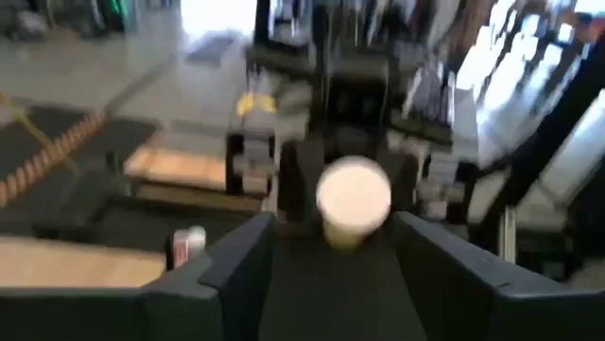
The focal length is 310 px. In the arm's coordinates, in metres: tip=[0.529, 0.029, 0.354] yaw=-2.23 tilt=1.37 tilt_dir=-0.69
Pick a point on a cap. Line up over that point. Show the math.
Cap: at (352, 193)
Where the gripper would land: below the image
Gap right in the image ≈ 0.006 m
Gap up in the image ≈ 0.008 m
Image right, in the arm's axes = (cos(yaw), sin(yaw)) = (cos(-2.23), sin(-2.23)) = (-0.612, -0.790)
Image up, in the arm's axes = (-sin(yaw), cos(yaw)) = (0.790, -0.612)
Move = gap right × image right + gap up × image up = 0.006 × (-0.612, -0.790) + 0.008 × (0.790, -0.612) = (0.003, -0.010) m
New position = tip + move = (0.529, 0.029) + (0.003, -0.010) = (0.532, 0.019) m
Length of the move = √(0.003² + (-0.010)²) = 0.010 m
Lined up before the move (within 0.02 m)? 0.010 < 0.02, so yes
